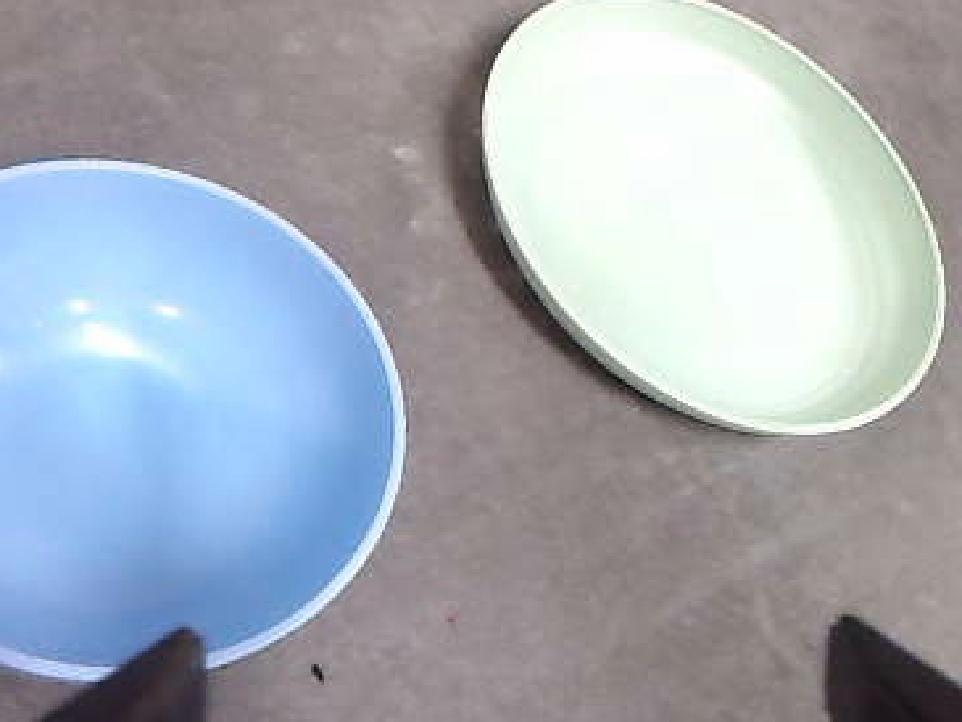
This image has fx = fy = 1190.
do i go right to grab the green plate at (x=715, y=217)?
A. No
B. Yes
B
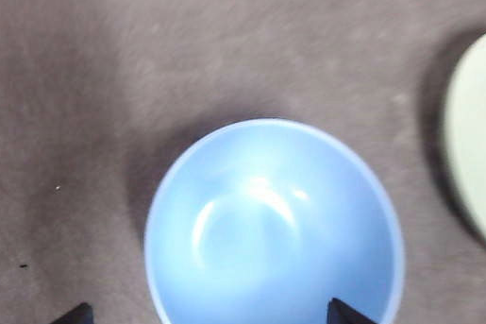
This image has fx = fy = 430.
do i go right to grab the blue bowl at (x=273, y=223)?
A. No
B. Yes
B
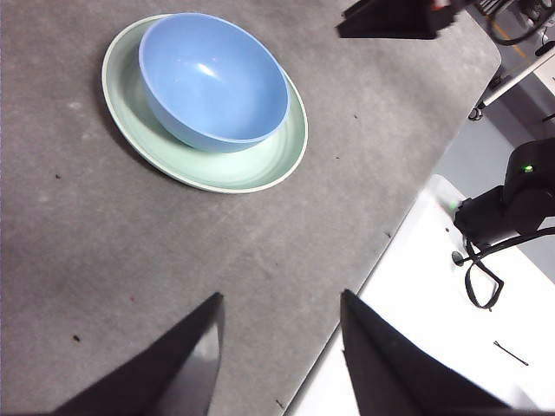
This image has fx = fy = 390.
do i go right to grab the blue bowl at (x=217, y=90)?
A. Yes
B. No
B
